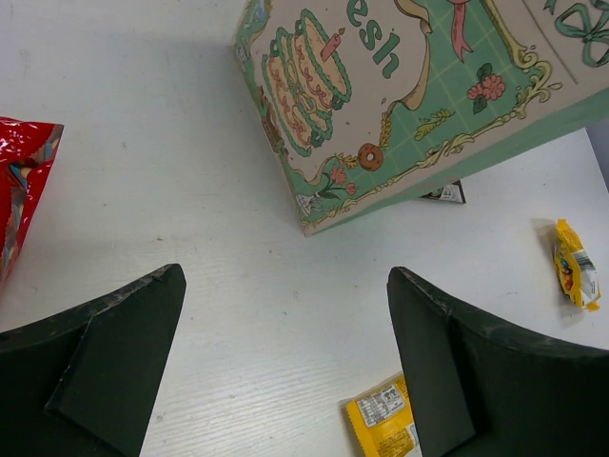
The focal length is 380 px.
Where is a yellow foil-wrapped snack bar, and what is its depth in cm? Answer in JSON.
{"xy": [576, 270], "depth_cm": 49.9}
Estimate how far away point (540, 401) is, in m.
0.056
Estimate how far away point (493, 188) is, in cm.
50.9
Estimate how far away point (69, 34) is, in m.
0.304
